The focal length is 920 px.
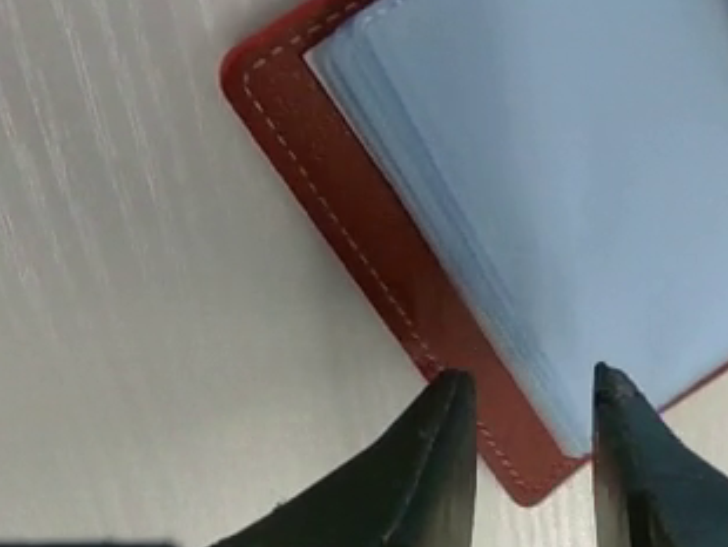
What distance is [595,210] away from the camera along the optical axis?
15.0 cm

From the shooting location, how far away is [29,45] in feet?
0.417

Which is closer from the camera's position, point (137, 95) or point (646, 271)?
point (137, 95)

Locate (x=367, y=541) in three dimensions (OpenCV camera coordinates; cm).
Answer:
(0.0, 2.3, 8.1)

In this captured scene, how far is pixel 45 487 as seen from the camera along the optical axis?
6.07 inches

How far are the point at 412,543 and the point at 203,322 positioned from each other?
0.074 meters

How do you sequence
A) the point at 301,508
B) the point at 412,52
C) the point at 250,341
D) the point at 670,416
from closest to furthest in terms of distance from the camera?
the point at 301,508
the point at 412,52
the point at 250,341
the point at 670,416

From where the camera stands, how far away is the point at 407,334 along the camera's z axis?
0.158 meters

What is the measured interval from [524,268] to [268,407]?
0.049m

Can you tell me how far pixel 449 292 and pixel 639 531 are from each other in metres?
0.074

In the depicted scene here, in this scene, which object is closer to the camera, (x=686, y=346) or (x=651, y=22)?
(x=651, y=22)

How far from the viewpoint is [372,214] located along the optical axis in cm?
14.6

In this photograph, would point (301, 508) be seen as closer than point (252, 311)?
Yes

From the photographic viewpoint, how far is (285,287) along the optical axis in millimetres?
150

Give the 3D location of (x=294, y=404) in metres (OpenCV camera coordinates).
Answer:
(-0.011, 0.022, 0.159)

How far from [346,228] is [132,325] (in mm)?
35

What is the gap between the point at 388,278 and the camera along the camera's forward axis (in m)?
0.152

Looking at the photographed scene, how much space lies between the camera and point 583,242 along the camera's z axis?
0.152 meters

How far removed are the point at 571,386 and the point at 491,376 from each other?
1.6cm

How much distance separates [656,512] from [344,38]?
7.8 cm

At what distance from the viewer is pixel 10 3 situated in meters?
0.125

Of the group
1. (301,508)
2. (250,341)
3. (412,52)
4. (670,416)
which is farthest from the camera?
(670,416)

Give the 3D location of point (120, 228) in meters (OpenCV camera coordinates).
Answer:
(-0.034, -0.006, 0.140)
